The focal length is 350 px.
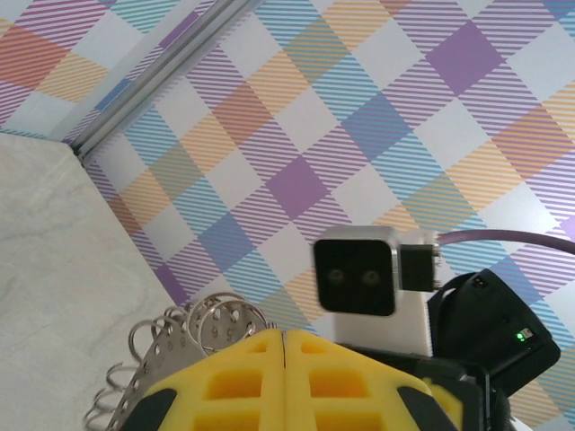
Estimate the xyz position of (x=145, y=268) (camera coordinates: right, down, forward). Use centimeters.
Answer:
(-24.6, 9.4, 63.3)

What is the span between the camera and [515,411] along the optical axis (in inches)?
23.72

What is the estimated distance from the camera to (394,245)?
0.16 metres

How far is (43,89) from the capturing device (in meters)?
0.56

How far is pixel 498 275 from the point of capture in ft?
1.95

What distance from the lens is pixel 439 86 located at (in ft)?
1.94

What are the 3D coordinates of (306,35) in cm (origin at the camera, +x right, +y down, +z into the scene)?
(4.4, -32.8, 63.4)

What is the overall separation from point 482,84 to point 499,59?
4.5cm

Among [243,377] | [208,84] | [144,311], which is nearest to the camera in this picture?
[243,377]

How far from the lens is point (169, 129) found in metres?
0.70

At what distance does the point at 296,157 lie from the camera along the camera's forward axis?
654mm

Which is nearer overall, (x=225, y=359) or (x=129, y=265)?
(x=225, y=359)

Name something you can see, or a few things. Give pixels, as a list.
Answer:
- keyring (175, 345)

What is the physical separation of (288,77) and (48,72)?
388 mm

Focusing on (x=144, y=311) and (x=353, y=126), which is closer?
(x=144, y=311)

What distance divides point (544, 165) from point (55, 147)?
33.06 inches

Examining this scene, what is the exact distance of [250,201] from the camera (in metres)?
0.68

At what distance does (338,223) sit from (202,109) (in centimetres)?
34.2
